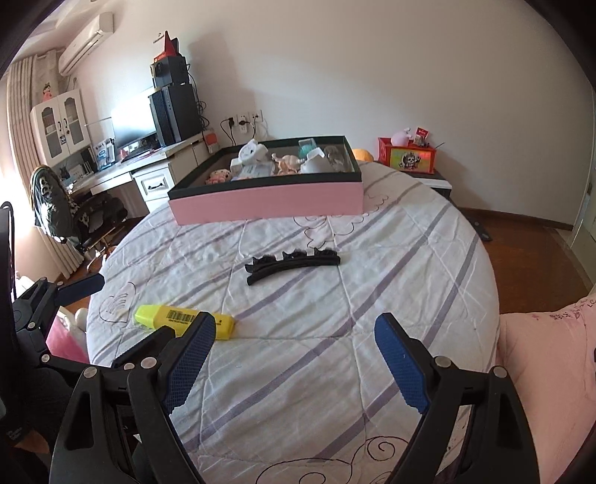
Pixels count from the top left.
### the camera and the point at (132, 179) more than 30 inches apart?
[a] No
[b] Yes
[b]

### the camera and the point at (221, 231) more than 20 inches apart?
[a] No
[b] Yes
[a]

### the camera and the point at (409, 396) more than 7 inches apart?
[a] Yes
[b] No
[b]

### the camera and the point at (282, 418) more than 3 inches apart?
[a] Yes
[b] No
[a]

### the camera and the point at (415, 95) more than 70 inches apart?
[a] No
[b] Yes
[a]

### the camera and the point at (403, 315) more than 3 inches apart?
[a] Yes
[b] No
[a]

